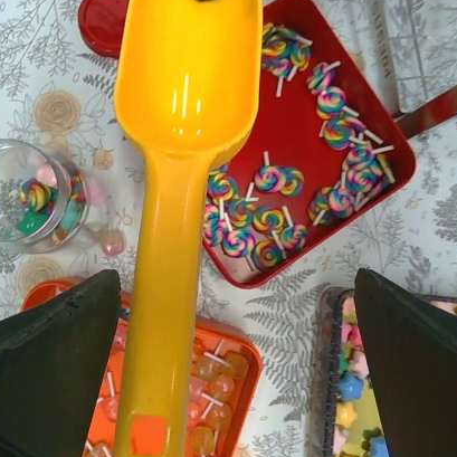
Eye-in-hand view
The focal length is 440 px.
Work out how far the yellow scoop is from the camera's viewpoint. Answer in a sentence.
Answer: The yellow scoop is at a depth of 20.3 centimeters.
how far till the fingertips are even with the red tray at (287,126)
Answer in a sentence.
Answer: Counting only the direction the gripper points, the red tray at (287,126) is ahead of the jaw tips by 24.6 centimeters.
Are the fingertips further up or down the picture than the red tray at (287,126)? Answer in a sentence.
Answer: The fingertips are further down in the picture.
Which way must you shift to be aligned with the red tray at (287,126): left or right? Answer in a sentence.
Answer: Compared with the jaws, the red tray at (287,126) is off to the right.
